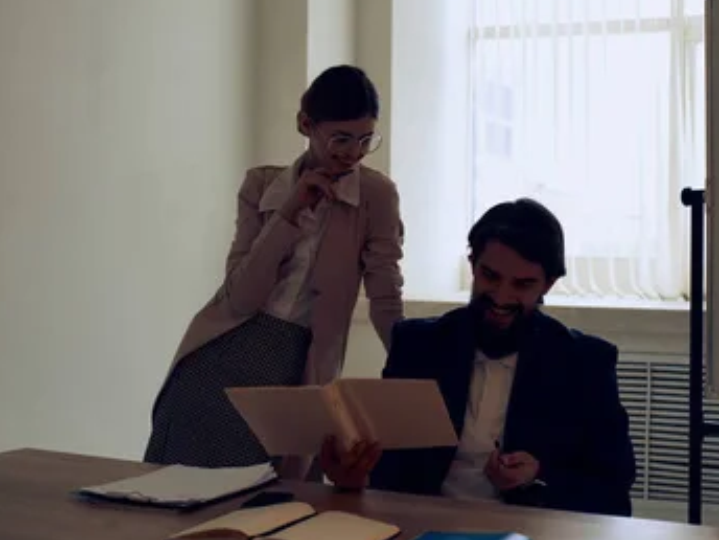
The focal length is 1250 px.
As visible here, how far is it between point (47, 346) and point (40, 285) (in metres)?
0.18

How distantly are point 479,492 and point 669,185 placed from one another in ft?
8.99

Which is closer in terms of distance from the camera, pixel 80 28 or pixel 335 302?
pixel 335 302

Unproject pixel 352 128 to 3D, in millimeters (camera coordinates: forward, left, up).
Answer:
(2486, 14, 280)

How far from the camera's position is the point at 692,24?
4.70m

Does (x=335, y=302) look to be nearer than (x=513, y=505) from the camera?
No

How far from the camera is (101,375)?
388 cm

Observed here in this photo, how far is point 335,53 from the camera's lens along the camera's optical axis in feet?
15.6

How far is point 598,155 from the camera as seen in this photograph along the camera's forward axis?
15.9 ft

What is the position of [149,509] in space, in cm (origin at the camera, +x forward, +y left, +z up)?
(193, 32, -36)

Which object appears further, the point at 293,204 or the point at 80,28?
the point at 80,28

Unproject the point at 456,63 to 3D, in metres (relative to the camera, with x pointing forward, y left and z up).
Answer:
(5.16, -0.40, 0.85)

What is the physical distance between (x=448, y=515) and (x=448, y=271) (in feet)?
11.0

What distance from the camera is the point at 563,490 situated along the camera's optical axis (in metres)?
2.13

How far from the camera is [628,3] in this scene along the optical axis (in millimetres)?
4830

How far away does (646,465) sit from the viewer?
4.43m

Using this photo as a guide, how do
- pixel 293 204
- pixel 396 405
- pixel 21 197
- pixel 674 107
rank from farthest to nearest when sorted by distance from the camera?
pixel 674 107, pixel 21 197, pixel 293 204, pixel 396 405

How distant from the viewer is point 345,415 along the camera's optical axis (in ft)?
6.66

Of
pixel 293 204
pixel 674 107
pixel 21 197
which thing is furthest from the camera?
pixel 674 107

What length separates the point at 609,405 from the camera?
2233 mm

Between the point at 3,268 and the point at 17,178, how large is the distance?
0.83 feet

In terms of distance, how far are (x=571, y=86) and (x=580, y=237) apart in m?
0.60

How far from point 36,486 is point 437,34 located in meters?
3.36
